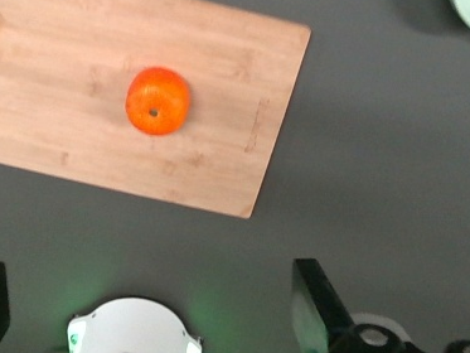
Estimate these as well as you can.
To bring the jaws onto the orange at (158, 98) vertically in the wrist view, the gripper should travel 4.2 cm up.
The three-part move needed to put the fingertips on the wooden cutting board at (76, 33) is 10.5 cm to the left, 11.0 cm up and 37.2 cm forward.
